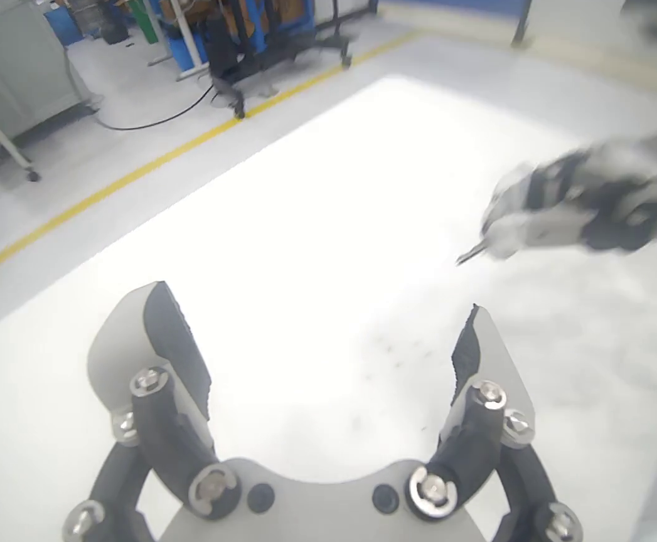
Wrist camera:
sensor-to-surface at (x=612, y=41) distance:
1.99m
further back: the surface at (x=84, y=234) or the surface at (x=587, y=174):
the surface at (x=84, y=234)
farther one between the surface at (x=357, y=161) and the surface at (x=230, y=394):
the surface at (x=357, y=161)
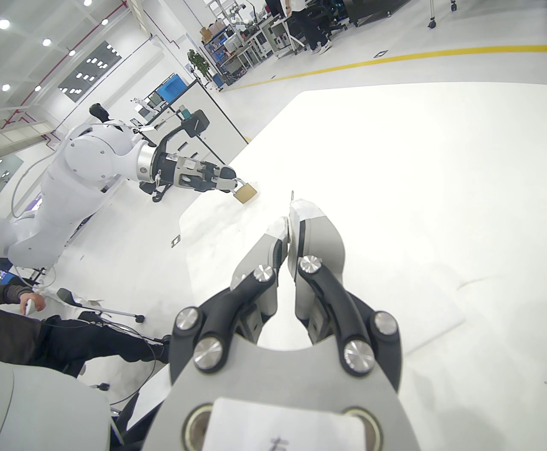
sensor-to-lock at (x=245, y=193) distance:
0.47m
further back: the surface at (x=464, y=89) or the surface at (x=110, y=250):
the surface at (x=110, y=250)
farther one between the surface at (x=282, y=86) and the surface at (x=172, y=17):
the surface at (x=172, y=17)
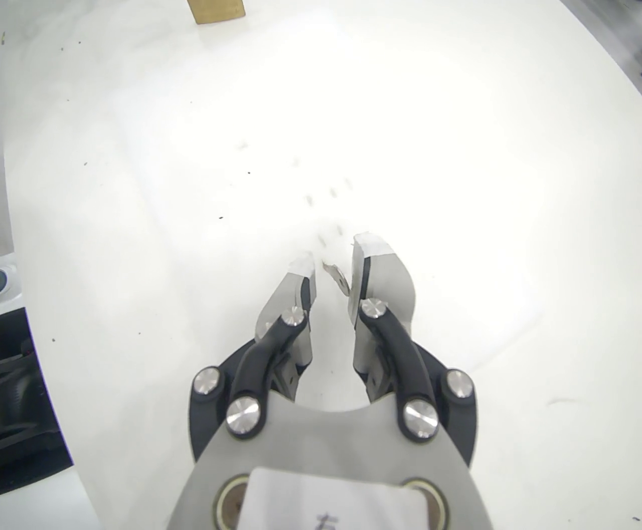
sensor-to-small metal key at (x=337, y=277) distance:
0.16m
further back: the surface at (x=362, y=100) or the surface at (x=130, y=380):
the surface at (x=362, y=100)
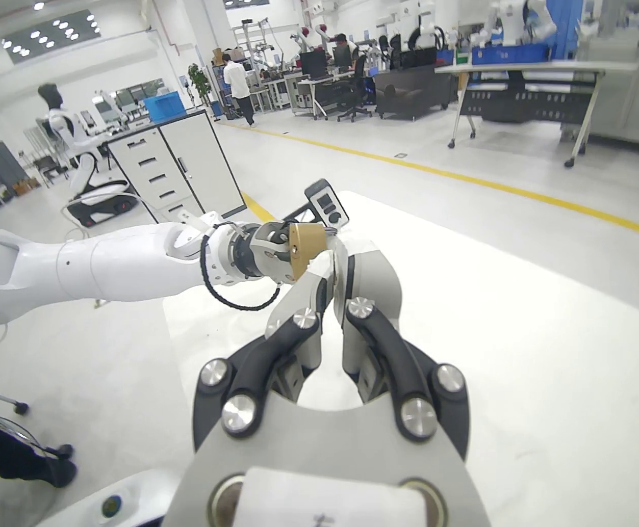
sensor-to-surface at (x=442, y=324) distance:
0.39m
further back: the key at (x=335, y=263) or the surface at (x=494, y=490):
the surface at (x=494, y=490)
